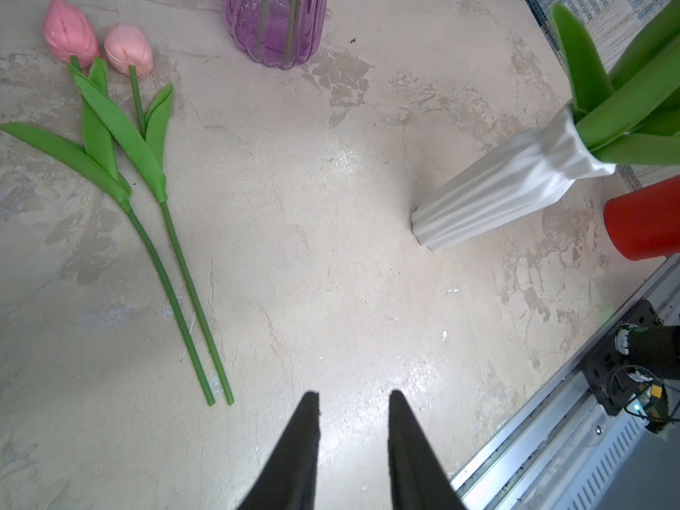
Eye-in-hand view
- Is the white vase on the left or right of the gripper as seen in the photo? Reply in plain English.
- Right.
- Is the green stem at <165, 209> on the left or right of the gripper as seen in the photo? Reply in plain English.
- Left.
- In image space from the wrist cam, does the gripper go up or down toward the white vase? Reply in plain English.
- Up, as the camera sees it.
- How far back from the lens is the green stem at <165, 209>? Reply in plain English.
- The green stem at <165, 209> sits about 25.1cm away.
